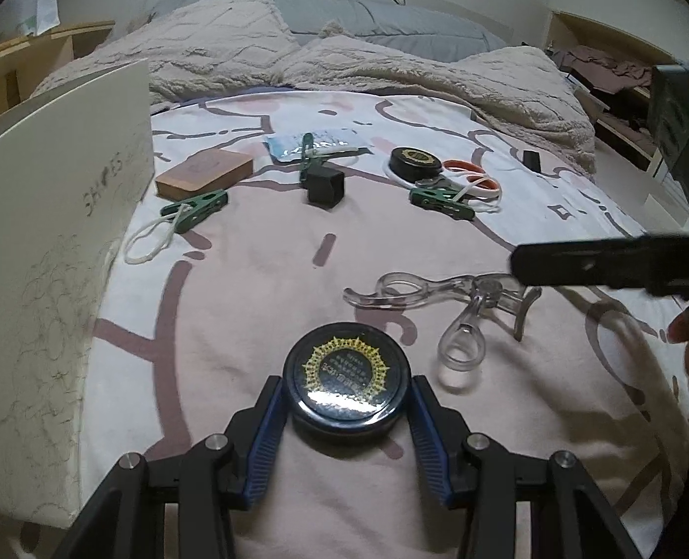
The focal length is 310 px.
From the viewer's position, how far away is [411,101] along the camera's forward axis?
0.420m

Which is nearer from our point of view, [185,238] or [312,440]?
[312,440]

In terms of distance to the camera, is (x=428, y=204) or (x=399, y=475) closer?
(x=399, y=475)

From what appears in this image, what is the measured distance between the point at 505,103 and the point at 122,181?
1.851 feet

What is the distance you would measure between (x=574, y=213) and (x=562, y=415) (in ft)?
0.853

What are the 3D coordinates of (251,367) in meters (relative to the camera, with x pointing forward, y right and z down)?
(0.121, -0.039, 0.037)

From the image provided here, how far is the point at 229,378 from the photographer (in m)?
0.116

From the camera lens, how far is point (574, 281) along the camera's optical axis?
96mm

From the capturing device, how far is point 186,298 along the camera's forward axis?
0.143 meters

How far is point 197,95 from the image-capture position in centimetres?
43.8

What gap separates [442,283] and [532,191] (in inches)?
8.53

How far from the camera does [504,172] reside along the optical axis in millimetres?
308

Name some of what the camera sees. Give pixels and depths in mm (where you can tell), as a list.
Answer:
- blue-white packet (318, 143)
- white box container (45, 245)
- gold sunburst lid (346, 372): 106 mm
- tan block (205, 173): 224 mm
- fluffy beige blanket (347, 71): 452 mm
- black cube (325, 185): 208 mm

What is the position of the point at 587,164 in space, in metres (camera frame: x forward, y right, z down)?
(0.438, 0.486, -0.246)

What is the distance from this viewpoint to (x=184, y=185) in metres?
0.210

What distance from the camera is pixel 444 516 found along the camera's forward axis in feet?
0.269

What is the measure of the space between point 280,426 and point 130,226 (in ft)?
0.590

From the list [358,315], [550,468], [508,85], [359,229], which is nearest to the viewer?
[550,468]
